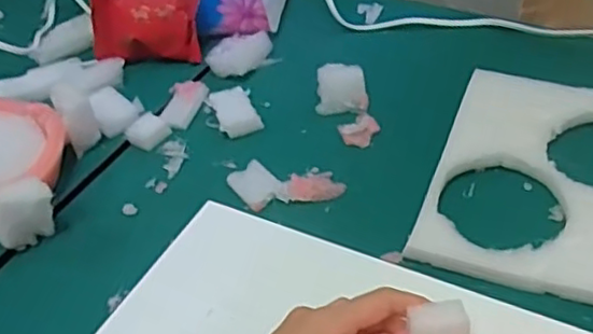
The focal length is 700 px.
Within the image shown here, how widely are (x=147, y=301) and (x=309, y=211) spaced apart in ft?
0.389

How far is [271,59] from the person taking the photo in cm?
60.5

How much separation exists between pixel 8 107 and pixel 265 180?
8.12 inches

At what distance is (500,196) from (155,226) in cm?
23.4

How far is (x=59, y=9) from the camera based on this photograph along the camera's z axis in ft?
2.276

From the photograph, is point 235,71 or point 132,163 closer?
point 132,163

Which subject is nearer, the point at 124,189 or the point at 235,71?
the point at 124,189

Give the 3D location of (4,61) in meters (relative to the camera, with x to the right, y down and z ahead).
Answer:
(-0.263, -0.096, 0.656)

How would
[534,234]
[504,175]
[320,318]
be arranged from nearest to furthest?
1. [320,318]
2. [534,234]
3. [504,175]

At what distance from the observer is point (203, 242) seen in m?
0.450

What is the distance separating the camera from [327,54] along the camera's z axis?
606 millimetres

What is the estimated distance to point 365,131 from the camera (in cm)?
51.9

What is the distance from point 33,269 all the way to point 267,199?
15.7cm

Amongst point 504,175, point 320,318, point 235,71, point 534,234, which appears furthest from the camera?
point 235,71

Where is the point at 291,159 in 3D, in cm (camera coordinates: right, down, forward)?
(-0.3, -0.5, 50.7)

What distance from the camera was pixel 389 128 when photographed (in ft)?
1.708

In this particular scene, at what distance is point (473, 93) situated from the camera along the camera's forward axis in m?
0.508

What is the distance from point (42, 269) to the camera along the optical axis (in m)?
0.471

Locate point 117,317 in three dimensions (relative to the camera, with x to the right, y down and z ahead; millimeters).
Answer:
(-105, 89, 424)

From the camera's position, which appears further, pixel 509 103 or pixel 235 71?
pixel 235 71

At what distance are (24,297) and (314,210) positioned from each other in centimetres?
19.2

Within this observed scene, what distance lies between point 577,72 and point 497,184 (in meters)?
0.123

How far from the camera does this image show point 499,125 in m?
0.486
